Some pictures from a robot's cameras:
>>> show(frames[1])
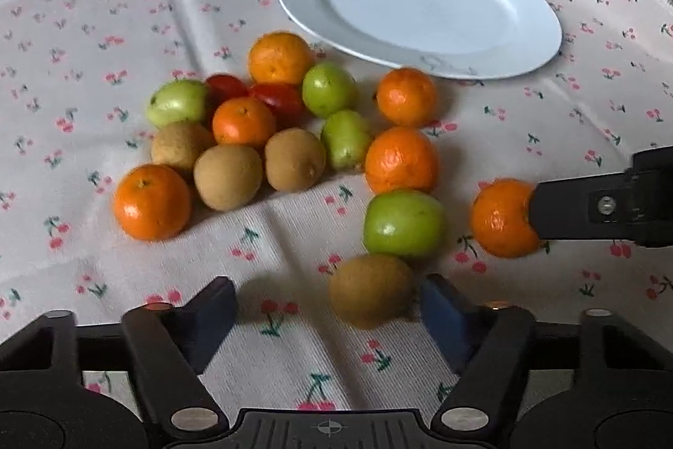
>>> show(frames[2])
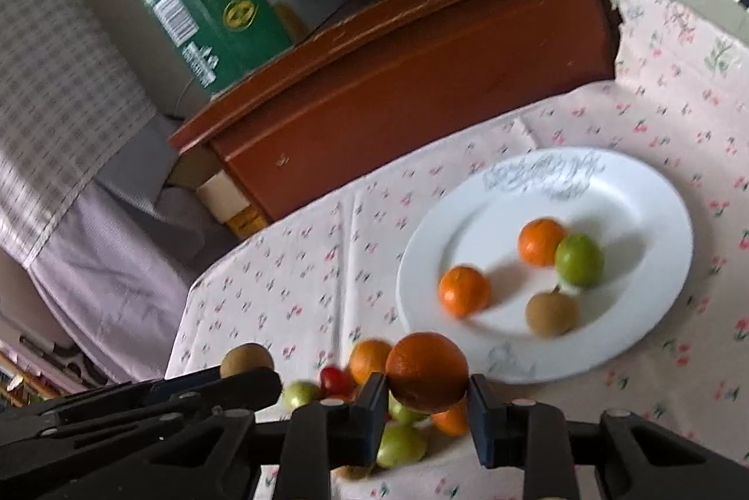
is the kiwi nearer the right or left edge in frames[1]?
left

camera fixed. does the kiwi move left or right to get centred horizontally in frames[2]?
left

